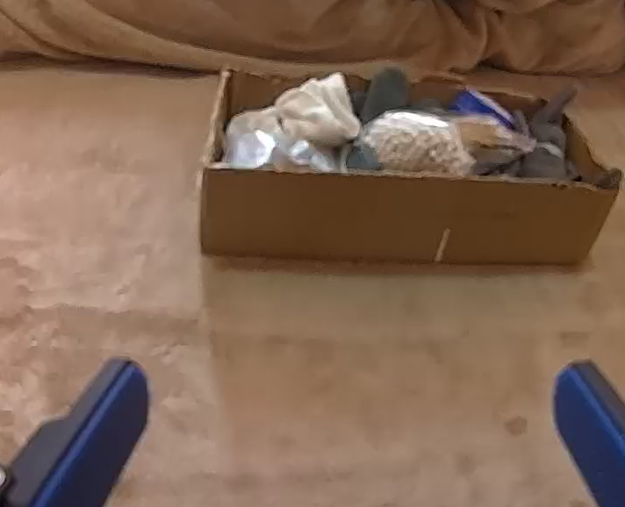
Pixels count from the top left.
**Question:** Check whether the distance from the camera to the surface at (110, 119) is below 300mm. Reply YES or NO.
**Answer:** NO

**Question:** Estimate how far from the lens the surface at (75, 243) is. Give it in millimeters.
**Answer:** Around 315mm

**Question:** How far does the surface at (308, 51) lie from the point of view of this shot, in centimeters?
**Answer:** Around 50cm

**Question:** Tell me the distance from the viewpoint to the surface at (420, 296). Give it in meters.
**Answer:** Around 0.31m

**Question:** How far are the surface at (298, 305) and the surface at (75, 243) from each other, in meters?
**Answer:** Around 0.15m

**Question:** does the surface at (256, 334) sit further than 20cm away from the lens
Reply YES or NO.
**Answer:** YES

